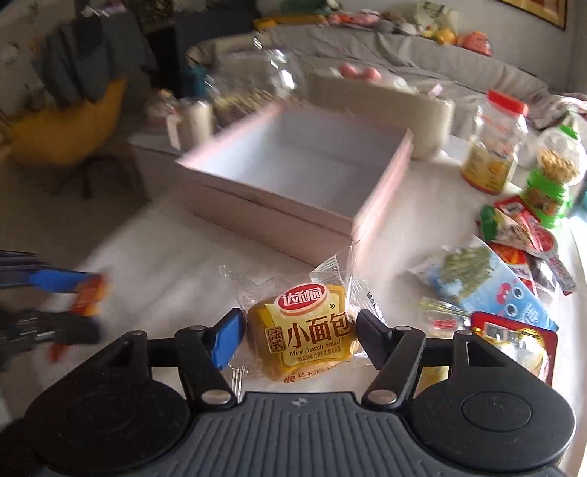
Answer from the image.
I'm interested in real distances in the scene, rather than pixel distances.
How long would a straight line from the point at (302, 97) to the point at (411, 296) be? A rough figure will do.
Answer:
Close to 0.67 m.
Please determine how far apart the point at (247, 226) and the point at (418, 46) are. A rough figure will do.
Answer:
Close to 2.00 m.
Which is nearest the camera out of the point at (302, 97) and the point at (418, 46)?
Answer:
The point at (302, 97), by the look of it.
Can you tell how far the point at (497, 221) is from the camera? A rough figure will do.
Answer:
Its depth is about 0.27 m.
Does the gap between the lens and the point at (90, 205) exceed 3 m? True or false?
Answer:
false
